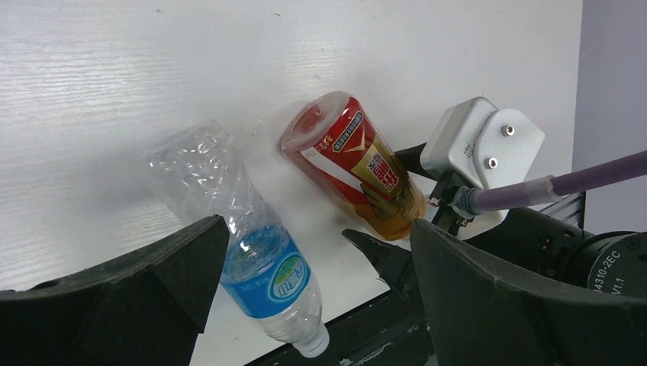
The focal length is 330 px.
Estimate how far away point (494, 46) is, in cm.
44.6
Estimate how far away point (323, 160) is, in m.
0.250
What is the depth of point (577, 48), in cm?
58.5
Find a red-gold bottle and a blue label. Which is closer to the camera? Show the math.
Red-gold bottle: at (333, 145), depth: about 24.6 cm
Blue label: at (263, 295), depth: about 22.2 cm
Compare the depths: 22.2 < 24.6
Closer: blue label
